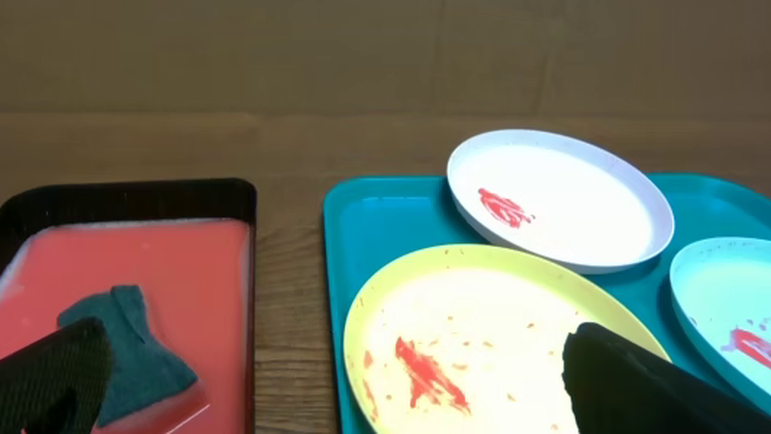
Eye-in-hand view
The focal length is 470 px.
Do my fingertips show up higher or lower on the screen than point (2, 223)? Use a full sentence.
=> In the frame, the fingertips appear lower than point (2, 223).
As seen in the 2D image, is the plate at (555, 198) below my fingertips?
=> No.
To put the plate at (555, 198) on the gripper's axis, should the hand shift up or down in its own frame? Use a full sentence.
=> To aim directly at the plate at (555, 198), the end effector must shift, in its own frame, down.
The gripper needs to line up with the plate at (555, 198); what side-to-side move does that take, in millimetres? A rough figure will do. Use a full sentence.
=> The left/right displacement of the plate at (555, 198) relative to the tool tip is 199 millimetres to the right.
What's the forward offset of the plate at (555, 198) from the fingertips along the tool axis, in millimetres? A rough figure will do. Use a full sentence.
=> Along the tool axis, the plate at (555, 198) sits beyond the tool tip by 311 millimetres.
